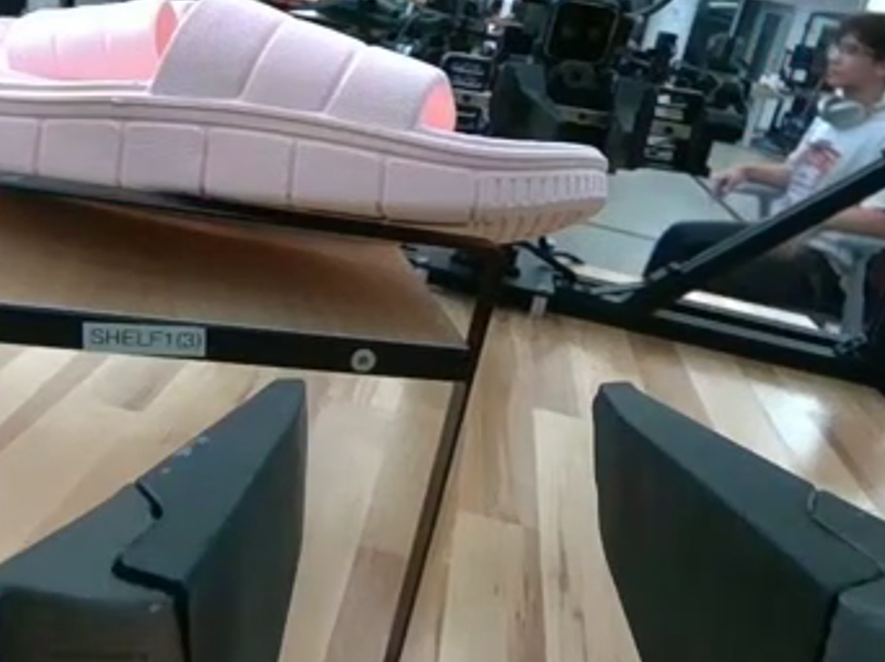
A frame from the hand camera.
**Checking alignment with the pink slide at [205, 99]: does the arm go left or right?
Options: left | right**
left

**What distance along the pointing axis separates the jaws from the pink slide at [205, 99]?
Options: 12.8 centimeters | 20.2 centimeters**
12.8 centimeters

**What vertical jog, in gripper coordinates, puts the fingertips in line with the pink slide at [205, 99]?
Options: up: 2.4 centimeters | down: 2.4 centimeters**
up: 2.4 centimeters

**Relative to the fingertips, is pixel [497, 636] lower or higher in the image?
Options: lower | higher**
lower

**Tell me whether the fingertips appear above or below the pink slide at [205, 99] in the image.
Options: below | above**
below

